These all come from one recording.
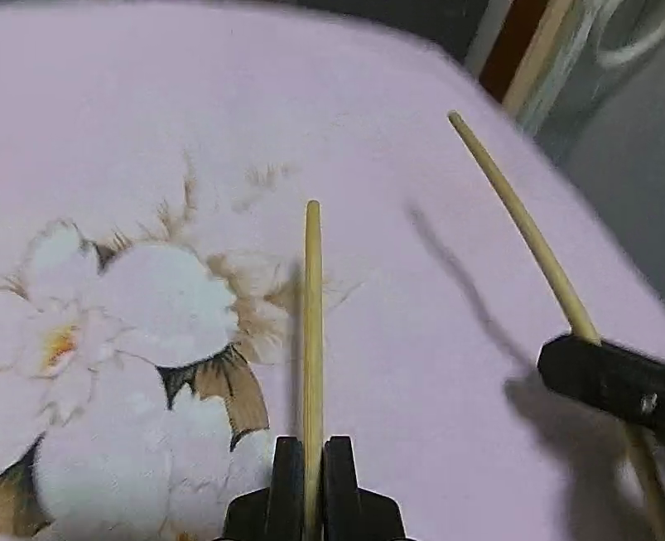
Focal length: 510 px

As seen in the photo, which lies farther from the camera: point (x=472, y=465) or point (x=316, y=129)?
point (x=316, y=129)

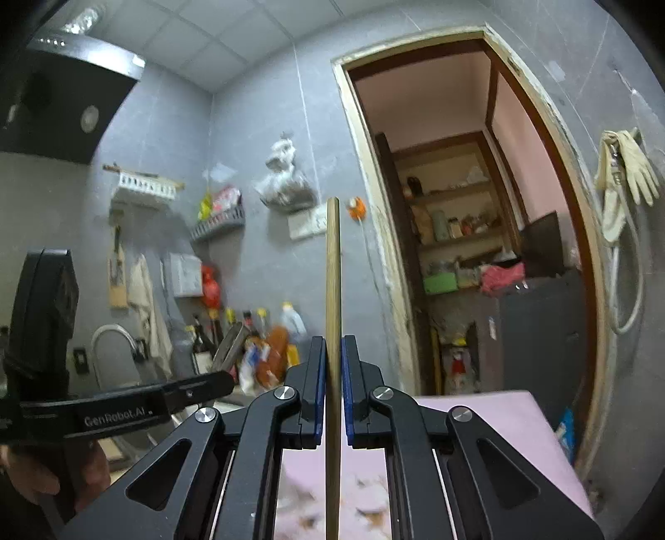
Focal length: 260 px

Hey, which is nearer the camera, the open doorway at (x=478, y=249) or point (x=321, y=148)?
point (x=321, y=148)

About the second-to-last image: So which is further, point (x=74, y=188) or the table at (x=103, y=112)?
table at (x=103, y=112)

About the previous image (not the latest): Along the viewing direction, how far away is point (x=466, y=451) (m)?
0.156

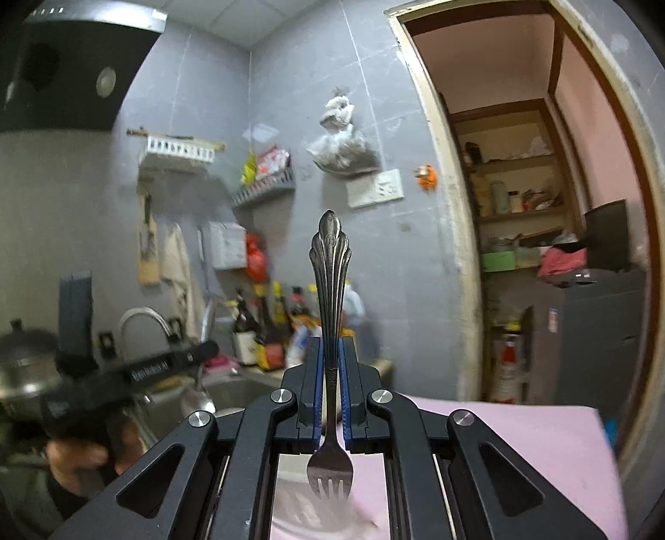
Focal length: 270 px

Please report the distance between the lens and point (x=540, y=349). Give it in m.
0.964

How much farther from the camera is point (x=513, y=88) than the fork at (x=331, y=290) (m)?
1.166

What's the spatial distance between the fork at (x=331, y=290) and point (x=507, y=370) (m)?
1.673

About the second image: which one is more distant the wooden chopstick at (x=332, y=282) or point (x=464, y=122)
point (x=464, y=122)

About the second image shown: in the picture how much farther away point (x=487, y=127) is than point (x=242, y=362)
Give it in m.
0.699

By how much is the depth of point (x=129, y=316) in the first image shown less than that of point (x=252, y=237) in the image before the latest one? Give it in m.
0.804

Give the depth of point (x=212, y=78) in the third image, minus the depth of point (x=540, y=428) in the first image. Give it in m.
0.716

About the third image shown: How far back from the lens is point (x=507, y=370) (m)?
1.262

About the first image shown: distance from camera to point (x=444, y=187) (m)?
0.251

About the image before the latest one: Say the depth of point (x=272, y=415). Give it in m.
0.068

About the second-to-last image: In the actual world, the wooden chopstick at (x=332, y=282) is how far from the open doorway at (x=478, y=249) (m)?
1.978

